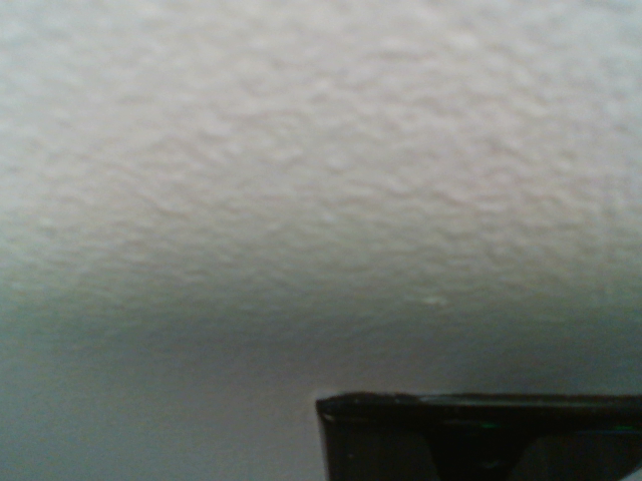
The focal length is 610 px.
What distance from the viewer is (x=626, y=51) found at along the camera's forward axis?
0.050 m

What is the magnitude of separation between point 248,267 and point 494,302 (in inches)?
1.29

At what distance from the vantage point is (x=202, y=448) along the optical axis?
5.26 inches

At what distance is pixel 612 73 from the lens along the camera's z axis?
2.04 inches

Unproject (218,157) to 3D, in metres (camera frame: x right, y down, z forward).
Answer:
(-0.010, -0.008, 0.060)

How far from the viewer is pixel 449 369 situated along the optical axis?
9.9 centimetres

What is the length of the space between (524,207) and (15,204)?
0.054m

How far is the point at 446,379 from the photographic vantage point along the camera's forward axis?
102mm

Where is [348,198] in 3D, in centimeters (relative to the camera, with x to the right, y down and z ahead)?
(0.3, -0.4, 6.4)

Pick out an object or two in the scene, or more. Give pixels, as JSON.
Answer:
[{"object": "black switch plate", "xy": [479, 437]}]

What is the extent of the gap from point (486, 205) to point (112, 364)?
0.216ft

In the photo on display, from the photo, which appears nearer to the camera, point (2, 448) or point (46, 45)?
point (46, 45)

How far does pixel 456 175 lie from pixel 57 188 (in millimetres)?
41

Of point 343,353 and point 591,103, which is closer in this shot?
point 591,103

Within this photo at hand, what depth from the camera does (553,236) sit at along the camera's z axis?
0.226 ft

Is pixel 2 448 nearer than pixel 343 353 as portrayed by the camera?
No

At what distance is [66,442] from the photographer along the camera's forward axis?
13.2 centimetres

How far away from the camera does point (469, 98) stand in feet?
0.176
